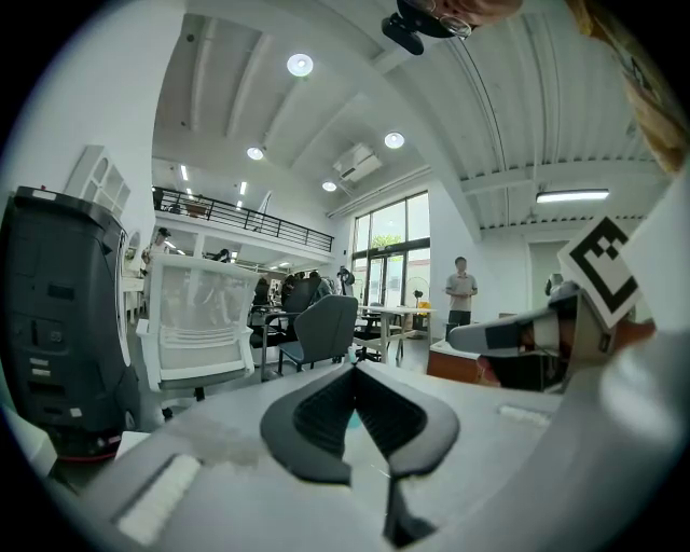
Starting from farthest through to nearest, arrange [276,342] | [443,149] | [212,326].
[443,149] → [276,342] → [212,326]

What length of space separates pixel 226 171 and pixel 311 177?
2.987m

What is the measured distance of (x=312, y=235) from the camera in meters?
6.081

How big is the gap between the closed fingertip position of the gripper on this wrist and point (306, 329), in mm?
791

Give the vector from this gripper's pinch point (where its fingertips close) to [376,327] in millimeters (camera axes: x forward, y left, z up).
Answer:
(1609, -316, -489)

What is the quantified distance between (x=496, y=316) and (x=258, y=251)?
695.3cm

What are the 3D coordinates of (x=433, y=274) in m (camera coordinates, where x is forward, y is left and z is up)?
(3.709, -2.124, 0.080)

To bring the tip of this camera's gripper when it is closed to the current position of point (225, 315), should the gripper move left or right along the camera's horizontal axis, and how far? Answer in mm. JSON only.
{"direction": "left", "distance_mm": 554}

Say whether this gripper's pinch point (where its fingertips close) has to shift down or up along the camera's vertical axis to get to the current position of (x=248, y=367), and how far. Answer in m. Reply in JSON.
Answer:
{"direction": "down", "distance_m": 0.376}

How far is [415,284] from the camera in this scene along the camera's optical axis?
423.8 cm

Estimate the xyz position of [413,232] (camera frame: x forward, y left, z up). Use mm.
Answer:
(4354, -1887, 1292)

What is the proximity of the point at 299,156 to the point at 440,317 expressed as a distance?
20.944 ft

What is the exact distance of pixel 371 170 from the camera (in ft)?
15.005

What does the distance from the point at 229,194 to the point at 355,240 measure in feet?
15.556

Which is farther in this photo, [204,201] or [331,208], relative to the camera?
[331,208]

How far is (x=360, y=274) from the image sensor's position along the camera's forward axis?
5.697 metres

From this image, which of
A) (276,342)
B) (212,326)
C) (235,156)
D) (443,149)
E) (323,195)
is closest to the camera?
(212,326)

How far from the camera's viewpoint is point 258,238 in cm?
493.5

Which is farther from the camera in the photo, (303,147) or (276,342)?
(303,147)

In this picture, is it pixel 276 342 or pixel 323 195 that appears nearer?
pixel 276 342

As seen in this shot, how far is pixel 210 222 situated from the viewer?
4.080 meters

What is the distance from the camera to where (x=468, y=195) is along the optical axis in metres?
1.811

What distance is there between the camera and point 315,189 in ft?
19.449

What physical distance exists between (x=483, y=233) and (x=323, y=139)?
16.066 ft

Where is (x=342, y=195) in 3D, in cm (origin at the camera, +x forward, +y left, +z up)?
(617.7, 19.5, 332.8)

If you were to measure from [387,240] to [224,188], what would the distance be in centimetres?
564.5

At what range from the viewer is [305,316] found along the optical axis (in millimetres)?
837
